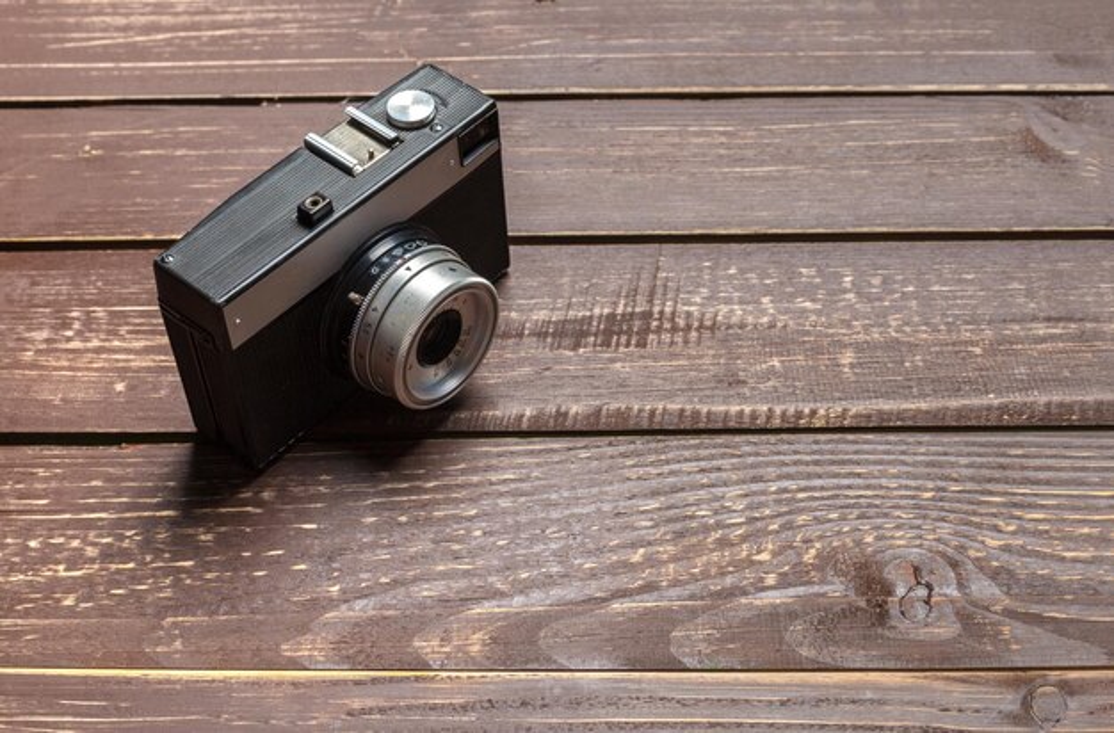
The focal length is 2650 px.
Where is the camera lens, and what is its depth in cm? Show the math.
Pixel: (411, 319)
Endpoints: (387, 235), (436, 404)
Size in pixels = sqrt((436 - 387)^2 + (404 - 235)^2) = 176 px
True size: about 4.7 cm
Distance from the camera = focal length * true size / size in pixels = 2650 * 4.7 / 176 = 70.8 cm
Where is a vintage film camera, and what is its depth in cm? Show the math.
Pixel: (344, 269)
Endpoints: (194, 415), (497, 120)
Size in pixels = sqrt((497 - 194)^2 + (415 - 120)^2) = 423 px
True size: about 11.3 cm
Distance from the camera = focal length * true size / size in pixels = 2650 * 11.3 / 423 = 70.8 cm
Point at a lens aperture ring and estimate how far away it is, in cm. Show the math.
Pixel: (381, 301)
Endpoints: (353, 374), (415, 241)
Size in pixels = sqrt((415 - 353)^2 + (374 - 241)^2) = 147 px
True size: about 3.9 cm
Distance from the camera = focal length * true size / size in pixels = 2650 * 3.9 / 147 = 70.3 cm
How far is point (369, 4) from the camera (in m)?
0.874
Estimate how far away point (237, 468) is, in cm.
73.6
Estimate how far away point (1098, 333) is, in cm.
76.3
